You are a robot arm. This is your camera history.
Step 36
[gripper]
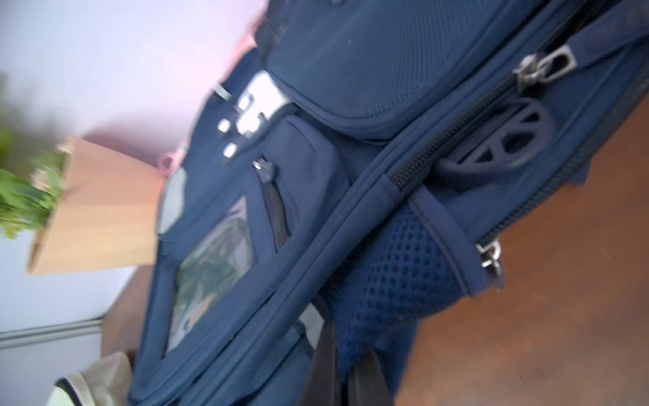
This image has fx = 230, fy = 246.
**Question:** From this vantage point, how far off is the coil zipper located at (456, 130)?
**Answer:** 8.7 centimeters.

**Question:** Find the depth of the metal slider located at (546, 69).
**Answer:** 7.7 centimeters.

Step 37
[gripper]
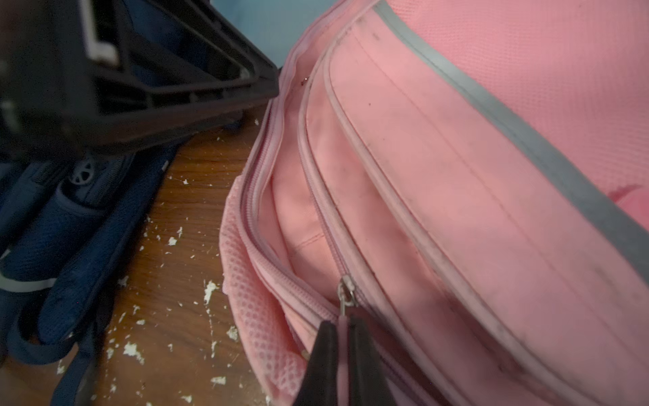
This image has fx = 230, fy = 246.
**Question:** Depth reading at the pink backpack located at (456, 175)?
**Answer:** 9.1 centimeters.

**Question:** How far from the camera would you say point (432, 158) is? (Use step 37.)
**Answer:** 9.6 centimeters.

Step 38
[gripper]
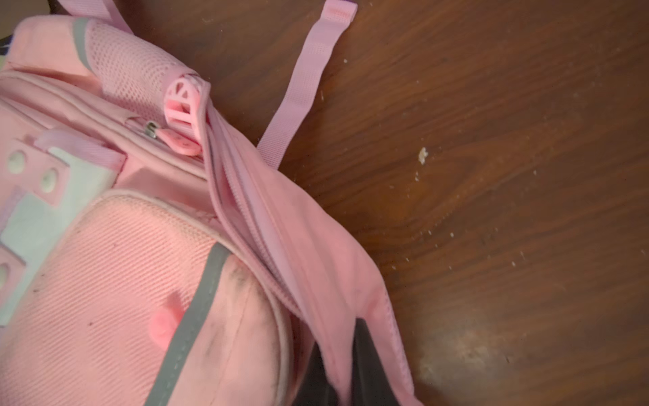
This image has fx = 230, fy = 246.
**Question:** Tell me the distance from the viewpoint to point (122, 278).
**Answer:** 11.4 centimeters.

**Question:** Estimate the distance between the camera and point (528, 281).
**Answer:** 15.3 centimeters.

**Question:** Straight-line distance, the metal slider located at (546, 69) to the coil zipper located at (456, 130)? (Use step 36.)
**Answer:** 3.2 centimeters.

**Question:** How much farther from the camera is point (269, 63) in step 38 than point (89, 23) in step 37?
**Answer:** 11.2 centimeters.

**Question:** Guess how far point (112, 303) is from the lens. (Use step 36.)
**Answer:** 68.1 centimeters.

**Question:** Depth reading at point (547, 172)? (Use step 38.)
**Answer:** 15.2 centimeters.

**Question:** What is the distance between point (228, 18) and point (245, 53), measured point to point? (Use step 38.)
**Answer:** 3.9 centimeters.

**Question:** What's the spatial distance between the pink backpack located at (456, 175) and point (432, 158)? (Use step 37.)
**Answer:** 1.2 centimeters.

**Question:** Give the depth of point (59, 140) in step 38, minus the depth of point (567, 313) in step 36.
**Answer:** -3.3 centimeters.

